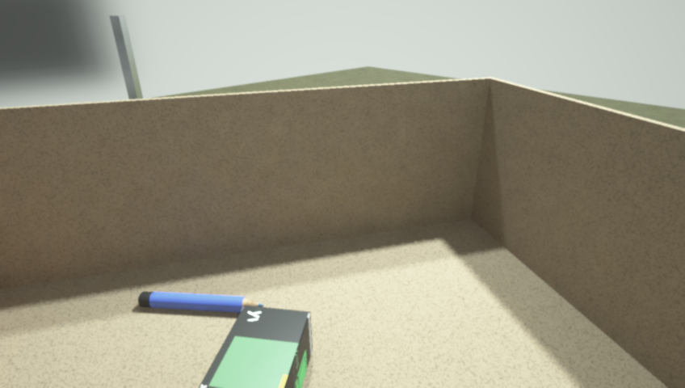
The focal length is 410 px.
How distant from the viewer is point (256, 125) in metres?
0.381

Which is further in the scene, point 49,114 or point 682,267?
point 49,114

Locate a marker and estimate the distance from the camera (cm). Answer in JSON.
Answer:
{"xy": [195, 301], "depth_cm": 34.5}

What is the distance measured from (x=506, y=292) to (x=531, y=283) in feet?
0.099

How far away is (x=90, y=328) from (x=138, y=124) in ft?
0.576

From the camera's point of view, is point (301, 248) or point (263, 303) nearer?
point (263, 303)

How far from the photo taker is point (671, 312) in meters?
0.267

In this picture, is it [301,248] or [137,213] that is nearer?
[137,213]

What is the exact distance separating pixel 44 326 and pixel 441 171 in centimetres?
40.2

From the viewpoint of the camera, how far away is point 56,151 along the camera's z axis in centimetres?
34.6

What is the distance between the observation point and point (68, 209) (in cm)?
36.8

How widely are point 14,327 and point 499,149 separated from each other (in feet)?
1.548

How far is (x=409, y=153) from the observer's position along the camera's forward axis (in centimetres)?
43.6

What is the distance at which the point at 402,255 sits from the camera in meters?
0.424

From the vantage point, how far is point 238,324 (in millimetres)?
282

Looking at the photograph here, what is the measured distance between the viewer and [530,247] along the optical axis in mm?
396

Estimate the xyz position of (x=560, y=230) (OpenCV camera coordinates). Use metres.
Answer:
(0.191, 0.032, 0.355)

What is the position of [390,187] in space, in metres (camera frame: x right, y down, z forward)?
(0.053, -0.007, 0.448)
